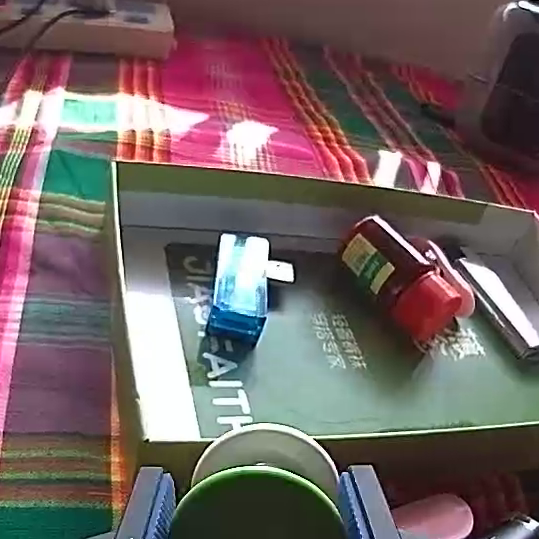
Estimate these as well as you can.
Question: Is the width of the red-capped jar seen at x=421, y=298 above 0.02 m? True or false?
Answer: True

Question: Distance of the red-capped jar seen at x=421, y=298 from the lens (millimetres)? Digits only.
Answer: 260

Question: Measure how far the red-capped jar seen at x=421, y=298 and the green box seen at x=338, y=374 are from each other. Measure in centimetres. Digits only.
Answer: 5.1

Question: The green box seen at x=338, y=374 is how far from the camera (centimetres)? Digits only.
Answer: 24.9

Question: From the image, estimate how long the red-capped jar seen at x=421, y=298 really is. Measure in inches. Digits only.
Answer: 2.4

